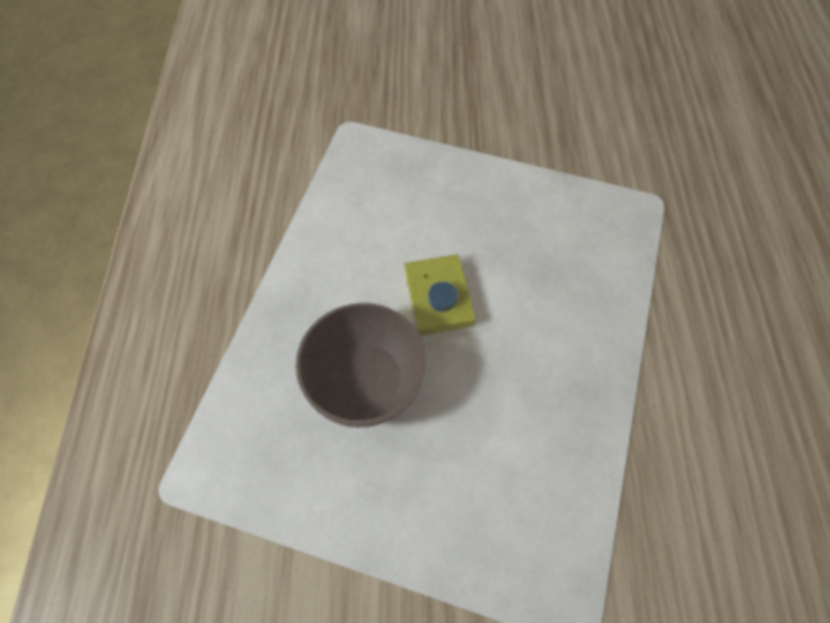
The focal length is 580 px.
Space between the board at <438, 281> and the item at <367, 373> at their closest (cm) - 1.6 cm
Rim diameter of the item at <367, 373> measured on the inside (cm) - 8.6 cm
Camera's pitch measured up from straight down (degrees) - 27 degrees
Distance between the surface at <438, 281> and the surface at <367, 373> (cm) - 9.5 cm
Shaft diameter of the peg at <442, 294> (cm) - 2.3 cm
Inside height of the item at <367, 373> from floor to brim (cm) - 3.5 cm
